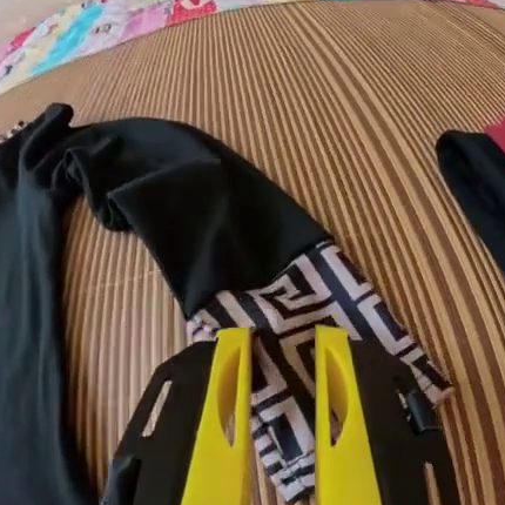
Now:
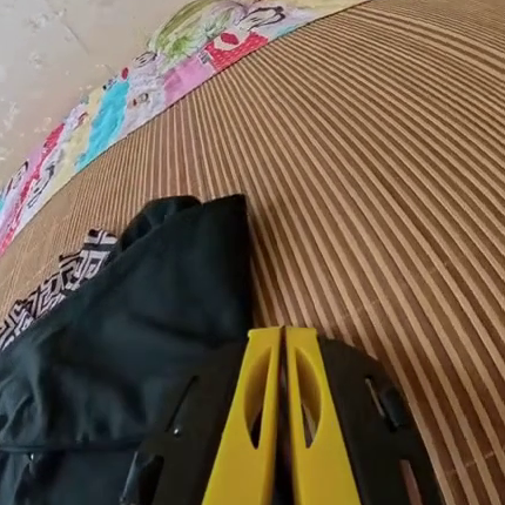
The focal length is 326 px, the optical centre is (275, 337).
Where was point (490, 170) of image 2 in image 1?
[258, 130]
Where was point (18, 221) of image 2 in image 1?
out of view
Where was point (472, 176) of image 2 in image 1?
[245, 132]
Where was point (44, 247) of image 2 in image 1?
out of view
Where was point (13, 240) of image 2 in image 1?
out of view
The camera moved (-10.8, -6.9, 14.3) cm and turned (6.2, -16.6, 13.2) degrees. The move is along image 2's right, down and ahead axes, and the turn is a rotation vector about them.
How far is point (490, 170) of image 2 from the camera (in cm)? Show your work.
Same point in image 1: (258, 130)
Lens distortion: too large to triangulate
Depth by eye: about 16.2 cm
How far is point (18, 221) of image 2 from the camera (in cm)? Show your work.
Same point in image 1: out of view, so can't triangulate
Depth by eye: about 66.6 cm
